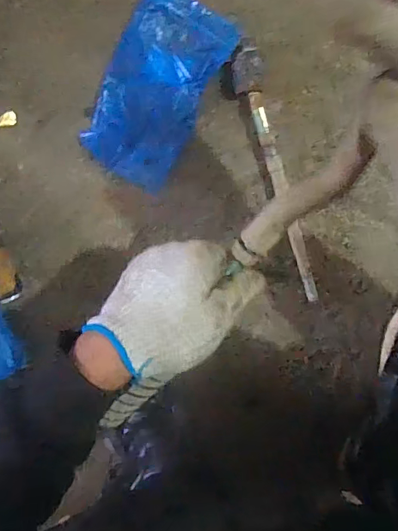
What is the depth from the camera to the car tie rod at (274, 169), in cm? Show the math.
Edges: (245, 38), (309, 302)
Real size parallel to the image plane ≈ 28.7 cm
Size in pixels = sqrt((309 - 245)^2 + (302 - 38)^2) = 272 px
Focal length ≈ 430 px
Depth = focal length * real size / size in pixels = 430 * 28.7 / 272 = 45.4 cm
